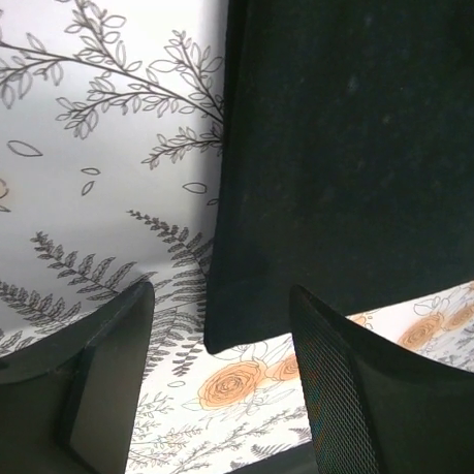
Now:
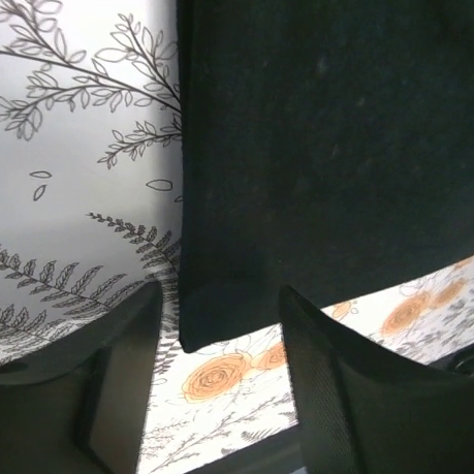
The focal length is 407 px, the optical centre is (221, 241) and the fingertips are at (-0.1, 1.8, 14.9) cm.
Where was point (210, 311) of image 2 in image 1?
[232, 313]
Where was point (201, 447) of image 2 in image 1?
[212, 458]
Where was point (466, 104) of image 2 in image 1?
out of view
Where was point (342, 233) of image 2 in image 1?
[361, 245]
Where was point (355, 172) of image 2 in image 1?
[378, 185]
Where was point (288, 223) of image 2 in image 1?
[311, 231]
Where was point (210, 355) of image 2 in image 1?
[227, 361]
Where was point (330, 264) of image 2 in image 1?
[349, 275]
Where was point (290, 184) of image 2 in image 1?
[316, 193]
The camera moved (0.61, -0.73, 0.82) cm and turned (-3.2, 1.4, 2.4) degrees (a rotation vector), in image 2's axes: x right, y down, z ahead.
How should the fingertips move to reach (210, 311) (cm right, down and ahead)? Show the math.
Same point in image 1: (232, 313)
Lens distortion: small
With the camera's turn undone = (232, 313) rotated by (3.2, -1.4, -2.4) degrees = (225, 289)
Shift in y = 289 − 311 = -22 px
Pixels from centre = 289 − 241 = 48 px
Depth = (focal length × move down − pixels from centre × move ahead) ÷ shift = (407 × (-0.73) − 48 × 0.82) ÷ (-22) = (-297.11 − 39.36) ÷ (-22) = -336.47 ÷ (-22) = 15.3 cm
Right of the camera = (x − centre x) × depth ÷ focal length = (210 − 221) × 15.3 ÷ 407 = -0.4 cm
Down from the camera = (y − centre y) × depth ÷ focal length = (311 − 241) × 15.3 ÷ 407 = 2.6 cm
From the fingertips = (right, down, depth) − fingertips = (-0.4, 2.6, 15.3) − (-0.1, 1.8, 14.9) = (-0.3, 0.8, 0.4) cm
Would the fingertips close on that exact spot? yes
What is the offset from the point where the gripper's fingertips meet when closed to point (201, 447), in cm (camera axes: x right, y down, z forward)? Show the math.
Same point in image 1: (212, 458)
Lens distortion: small
With the camera's turn undone = (212, 458) rotated by (3.2, -1.4, -2.4) degrees = (211, 430)
Shift in y = 430 − 447 = -17 px
Pixels from centre = 430 − 241 = 189 px
Depth = (focal length × move down − pixels from centre × move ahead) ÷ shift = (407 × (-0.73) − 189 × 0.82) ÷ (-17) = (-297.11 − 154.98) ÷ (-17) = -452.09 ÷ (-17) = 26.6 cm
Right of the camera = (x − centre x) × depth ÷ focal length = (201 − 221) × 26.6 ÷ 407 = -1.3 cm
Down from the camera = (y − centre y) × depth ÷ focal length = (447 − 241) × 26.6 ÷ 407 = 13.5 cm
From the fingertips = (right, down, depth) − fingertips = (-1.3, 13.5, 26.6) − (-0.1, 1.8, 14.9) = (-1.2, 11.7, 11.7) cm
Would the fingertips close on that exact spot? no
